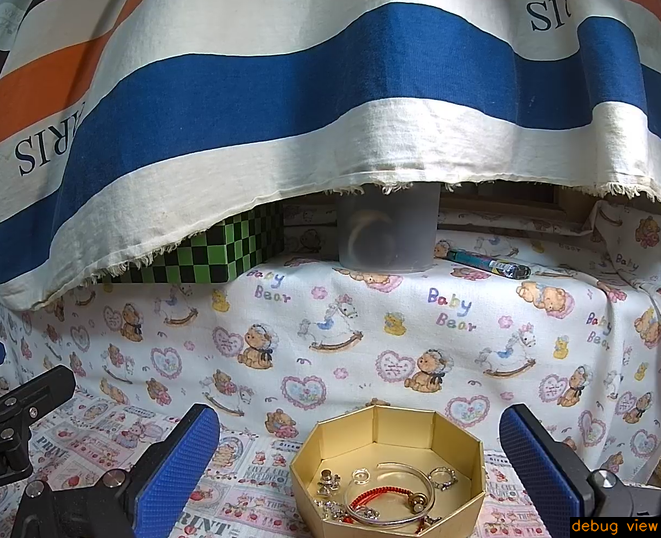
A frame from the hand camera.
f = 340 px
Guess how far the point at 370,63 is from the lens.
6 inches
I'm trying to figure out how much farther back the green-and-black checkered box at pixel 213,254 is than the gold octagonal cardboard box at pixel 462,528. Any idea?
3 inches
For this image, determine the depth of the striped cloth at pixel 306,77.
8 inches
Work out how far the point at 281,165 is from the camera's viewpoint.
9 inches
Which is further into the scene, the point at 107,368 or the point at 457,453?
The point at 107,368
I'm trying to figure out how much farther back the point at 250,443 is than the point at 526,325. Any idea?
2 inches
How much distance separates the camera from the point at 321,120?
8 inches
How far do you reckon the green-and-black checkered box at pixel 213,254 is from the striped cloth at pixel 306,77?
5 inches
